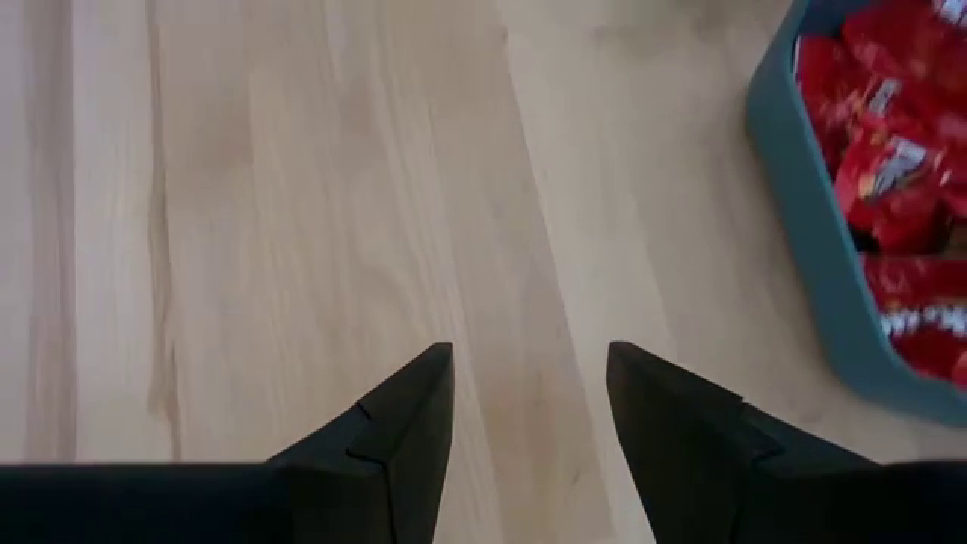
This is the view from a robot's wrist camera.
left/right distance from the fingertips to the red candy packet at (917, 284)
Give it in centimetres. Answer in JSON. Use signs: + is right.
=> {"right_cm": 17.1}
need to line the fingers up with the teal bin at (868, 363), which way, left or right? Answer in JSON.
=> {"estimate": "right"}
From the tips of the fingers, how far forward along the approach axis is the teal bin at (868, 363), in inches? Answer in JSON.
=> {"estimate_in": 2.8}
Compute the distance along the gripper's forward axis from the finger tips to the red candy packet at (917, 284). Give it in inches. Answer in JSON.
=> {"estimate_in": 3.7}
